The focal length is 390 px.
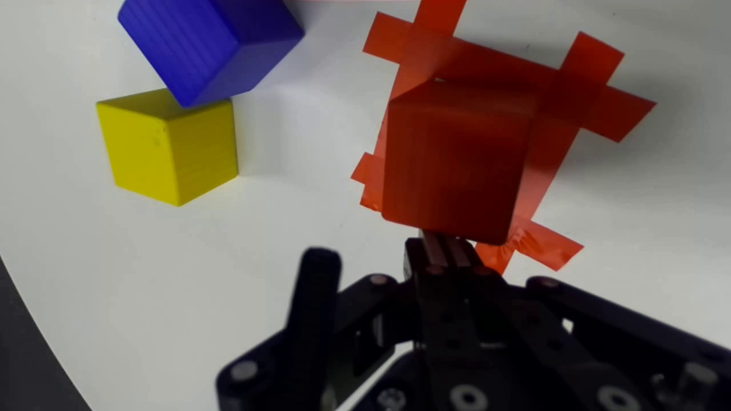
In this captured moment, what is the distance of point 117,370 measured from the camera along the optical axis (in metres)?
0.453

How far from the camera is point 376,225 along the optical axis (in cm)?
22.4

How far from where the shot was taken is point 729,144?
5.70 inches

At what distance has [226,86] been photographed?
18.7cm

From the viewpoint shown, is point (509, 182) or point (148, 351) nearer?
point (509, 182)

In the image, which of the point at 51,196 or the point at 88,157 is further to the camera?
the point at 51,196

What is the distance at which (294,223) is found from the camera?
249 millimetres

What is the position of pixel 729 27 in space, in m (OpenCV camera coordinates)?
(0.124, -0.060, 0.132)

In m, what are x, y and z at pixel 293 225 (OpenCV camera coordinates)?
(-0.042, 0.013, 0.250)

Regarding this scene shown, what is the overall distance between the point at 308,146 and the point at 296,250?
0.246 feet

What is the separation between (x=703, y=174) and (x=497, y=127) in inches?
3.60

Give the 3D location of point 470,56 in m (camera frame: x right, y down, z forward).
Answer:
(0.047, -0.064, 0.168)

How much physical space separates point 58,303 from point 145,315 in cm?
15.4

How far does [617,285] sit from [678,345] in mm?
102

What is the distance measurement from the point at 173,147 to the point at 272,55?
68 mm

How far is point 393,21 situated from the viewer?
0.175 meters

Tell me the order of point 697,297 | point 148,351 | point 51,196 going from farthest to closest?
1. point 148,351
2. point 51,196
3. point 697,297

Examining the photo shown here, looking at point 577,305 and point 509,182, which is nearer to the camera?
point 577,305

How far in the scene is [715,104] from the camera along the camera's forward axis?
14.2 centimetres

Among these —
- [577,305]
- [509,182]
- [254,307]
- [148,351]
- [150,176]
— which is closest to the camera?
[577,305]

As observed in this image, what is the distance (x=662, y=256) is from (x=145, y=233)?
342 mm

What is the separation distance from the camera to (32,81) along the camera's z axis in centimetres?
29.9

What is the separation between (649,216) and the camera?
0.165 meters
